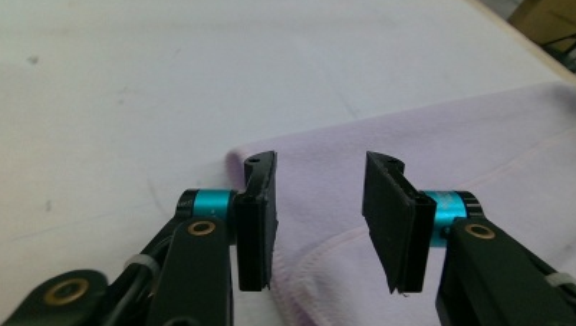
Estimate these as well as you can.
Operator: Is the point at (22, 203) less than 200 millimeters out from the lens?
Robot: Yes.
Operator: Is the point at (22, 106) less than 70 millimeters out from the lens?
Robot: No.
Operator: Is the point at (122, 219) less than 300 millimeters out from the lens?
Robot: Yes.
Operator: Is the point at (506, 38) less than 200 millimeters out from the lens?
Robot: No.
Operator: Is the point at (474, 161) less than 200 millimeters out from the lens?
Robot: No.
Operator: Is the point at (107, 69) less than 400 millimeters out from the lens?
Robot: Yes.
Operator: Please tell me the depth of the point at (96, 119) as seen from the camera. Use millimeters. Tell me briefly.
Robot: Its depth is about 172 millimeters.
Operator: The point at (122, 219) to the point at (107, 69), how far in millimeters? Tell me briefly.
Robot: Around 106 millimeters.
